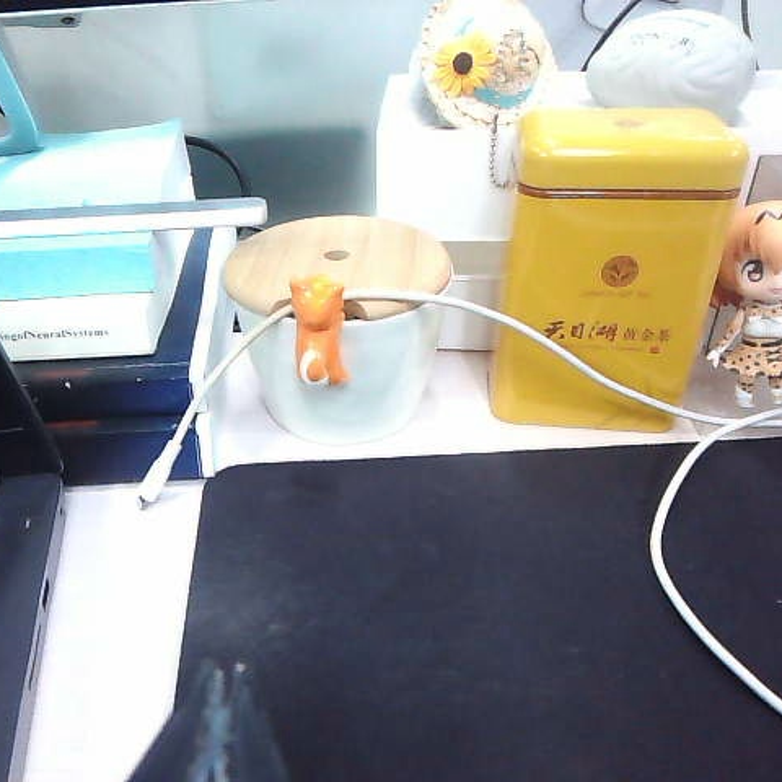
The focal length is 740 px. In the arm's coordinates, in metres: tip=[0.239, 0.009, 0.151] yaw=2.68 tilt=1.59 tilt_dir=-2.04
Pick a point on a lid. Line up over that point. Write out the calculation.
Lid: pixel (362, 251)
Where the gripper would land: below the image
Offset right in the image ~ 0.031 m
Offset up in the image ~ 0.262 m
Image right, in the arm's axes = (cos(yaw), sin(yaw)) = (cos(2.68), sin(2.68)) = (-0.895, 0.445)
Image up, in the arm's axes = (-sin(yaw), cos(yaw)) = (-0.445, -0.895)
Move = offset right * image right + offset up * image up = 0.031 * (-0.895, 0.445) + 0.262 * (-0.445, -0.895) = (-0.144, -0.221) m
New position = tip + move = (0.239, 0.009) + (-0.144, -0.221) = (0.095, -0.212) m
Distance to move = sqrt((-0.144)**2 + (-0.221)**2) = 0.264 m
Already lined up (within 0.02 m)? 0.264 >= 0.02, so no
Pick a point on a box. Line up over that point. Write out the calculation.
Box: pixel (626, 191)
Where the gripper would land: below the image
Offset right in the image ~ 0.132 m
Offset up in the image ~ 0.228 m
Image right, in the arm's axes = (cos(yaw), sin(yaw)) = (cos(2.68), sin(2.68)) = (-0.895, 0.445)
Image up, in the arm's axes = (-sin(yaw), cos(yaw)) = (-0.445, -0.895)
Move = offset right * image right + offset up * image up = 0.132 * (-0.895, 0.445) + 0.228 * (-0.445, -0.895) = (-0.220, -0.145) m
New position = tip + move = (0.239, 0.009) + (-0.220, -0.145) = (0.019, -0.136) m
Distance to move = sqrt((-0.220)**2 + (-0.145)**2) = 0.263 m
Already lined up (within 0.02 m)? 0.263 >= 0.02, so no
